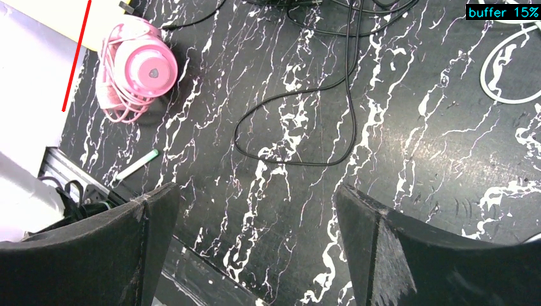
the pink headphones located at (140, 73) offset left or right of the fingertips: 206 mm left
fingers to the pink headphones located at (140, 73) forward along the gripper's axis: 321 mm
